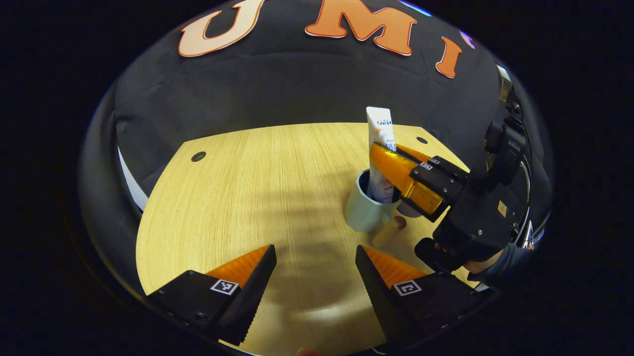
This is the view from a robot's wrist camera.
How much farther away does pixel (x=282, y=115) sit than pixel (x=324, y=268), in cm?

approx. 26.4 cm

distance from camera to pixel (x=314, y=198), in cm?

approx. 32.8 cm

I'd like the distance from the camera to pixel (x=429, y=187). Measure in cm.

approx. 12.9 cm

